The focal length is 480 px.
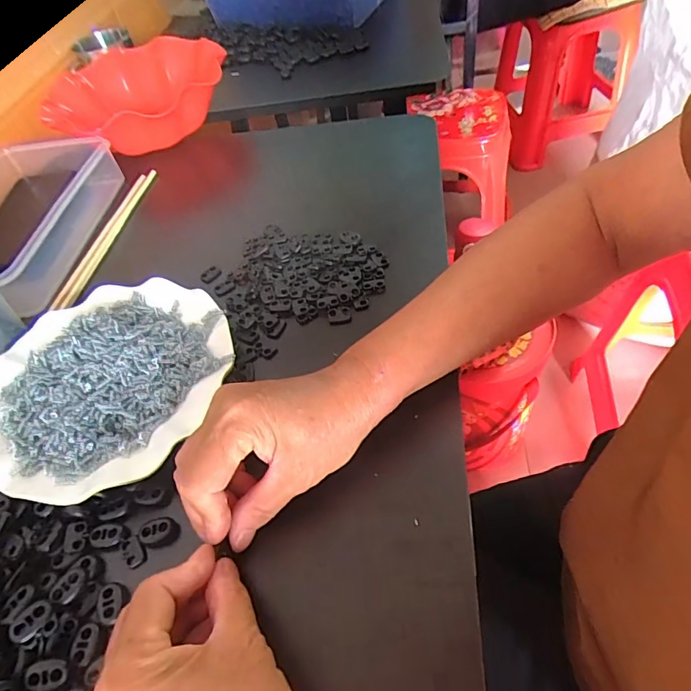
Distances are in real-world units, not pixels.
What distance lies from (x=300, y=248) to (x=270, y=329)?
0.304ft

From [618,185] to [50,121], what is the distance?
2.075 feet

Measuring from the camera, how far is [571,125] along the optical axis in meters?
1.591

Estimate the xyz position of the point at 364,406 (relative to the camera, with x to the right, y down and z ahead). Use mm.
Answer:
(11, 34, 272)

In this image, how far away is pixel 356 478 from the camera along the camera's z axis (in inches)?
11.50

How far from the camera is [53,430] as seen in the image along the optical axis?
322 millimetres

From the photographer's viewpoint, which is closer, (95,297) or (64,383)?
(64,383)

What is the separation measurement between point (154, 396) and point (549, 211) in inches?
11.71

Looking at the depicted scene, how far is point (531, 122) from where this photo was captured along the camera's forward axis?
1648 mm

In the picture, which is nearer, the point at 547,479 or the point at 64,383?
the point at 64,383

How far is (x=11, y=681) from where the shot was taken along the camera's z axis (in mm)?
234

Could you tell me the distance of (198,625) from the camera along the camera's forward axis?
0.801 feet

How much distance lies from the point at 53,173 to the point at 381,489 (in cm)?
57.0

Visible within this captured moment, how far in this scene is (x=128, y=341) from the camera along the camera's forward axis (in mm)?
354

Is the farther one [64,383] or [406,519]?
[64,383]

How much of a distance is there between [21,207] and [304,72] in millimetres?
440

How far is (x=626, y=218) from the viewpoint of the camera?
11.74 inches

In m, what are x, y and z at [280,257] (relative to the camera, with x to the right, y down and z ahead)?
(-0.058, -0.078, 0.430)

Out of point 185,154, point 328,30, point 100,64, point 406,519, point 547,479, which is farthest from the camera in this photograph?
point 328,30

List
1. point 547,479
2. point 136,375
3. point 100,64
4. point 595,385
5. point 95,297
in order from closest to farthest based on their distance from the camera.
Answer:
point 136,375 < point 95,297 < point 547,479 < point 100,64 < point 595,385

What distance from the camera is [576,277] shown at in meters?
0.320

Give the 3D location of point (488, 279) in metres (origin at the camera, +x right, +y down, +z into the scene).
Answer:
(0.091, -0.042, 0.306)

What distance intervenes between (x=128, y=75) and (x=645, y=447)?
2.516 feet
